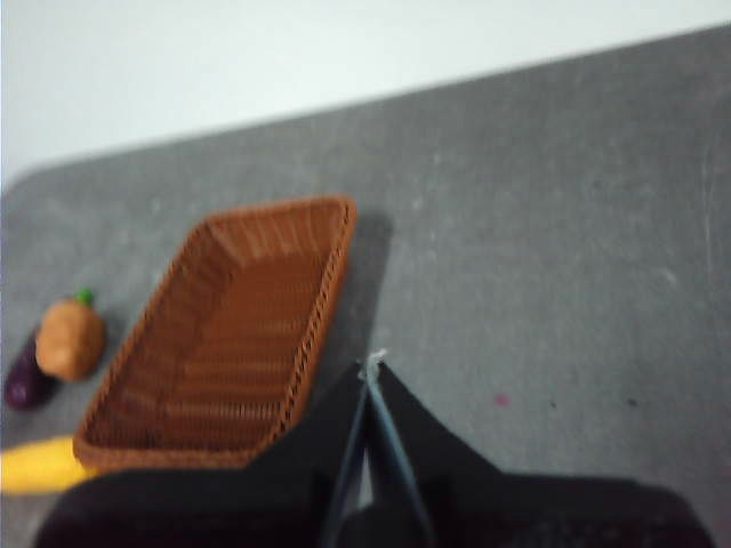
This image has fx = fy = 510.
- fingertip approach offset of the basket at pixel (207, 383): 11.7 in
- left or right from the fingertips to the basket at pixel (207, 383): left
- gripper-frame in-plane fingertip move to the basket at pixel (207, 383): left by 6.1 in; down by 7.9 in
